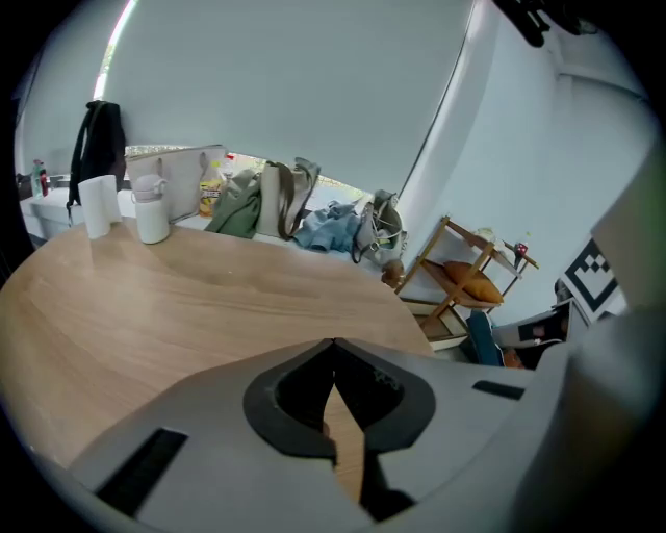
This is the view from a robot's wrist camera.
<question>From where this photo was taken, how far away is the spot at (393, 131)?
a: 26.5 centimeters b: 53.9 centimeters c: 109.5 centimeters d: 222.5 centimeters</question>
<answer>b: 53.9 centimeters</answer>
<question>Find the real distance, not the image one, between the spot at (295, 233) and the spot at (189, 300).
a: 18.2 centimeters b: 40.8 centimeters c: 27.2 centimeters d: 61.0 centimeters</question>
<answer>b: 40.8 centimeters</answer>
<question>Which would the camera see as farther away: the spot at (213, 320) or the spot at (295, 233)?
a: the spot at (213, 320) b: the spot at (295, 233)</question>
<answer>b: the spot at (295, 233)</answer>
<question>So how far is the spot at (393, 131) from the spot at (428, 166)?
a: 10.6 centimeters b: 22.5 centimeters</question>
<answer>b: 22.5 centimeters</answer>
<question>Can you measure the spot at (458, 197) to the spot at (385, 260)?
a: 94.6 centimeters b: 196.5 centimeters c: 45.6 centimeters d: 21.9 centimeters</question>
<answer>c: 45.6 centimeters</answer>
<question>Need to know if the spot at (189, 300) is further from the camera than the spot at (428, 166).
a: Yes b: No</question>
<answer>b: No</answer>
